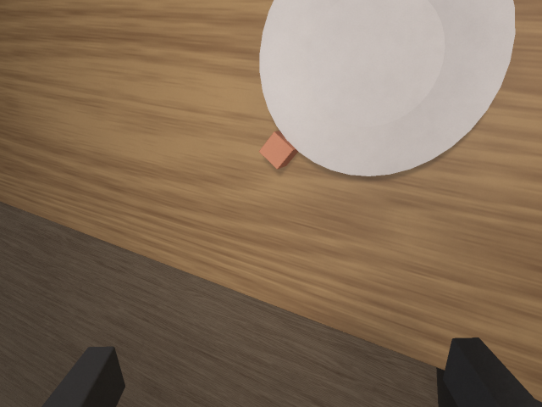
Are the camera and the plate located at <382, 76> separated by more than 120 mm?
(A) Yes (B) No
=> A
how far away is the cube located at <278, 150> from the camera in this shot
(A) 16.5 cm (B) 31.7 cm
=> B
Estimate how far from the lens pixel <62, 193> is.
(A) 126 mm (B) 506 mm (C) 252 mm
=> B
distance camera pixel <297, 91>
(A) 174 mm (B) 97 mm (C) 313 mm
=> C
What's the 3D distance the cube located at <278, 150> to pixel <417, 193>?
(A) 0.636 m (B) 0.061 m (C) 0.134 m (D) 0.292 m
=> C
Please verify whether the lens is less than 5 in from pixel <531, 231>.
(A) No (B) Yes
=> A
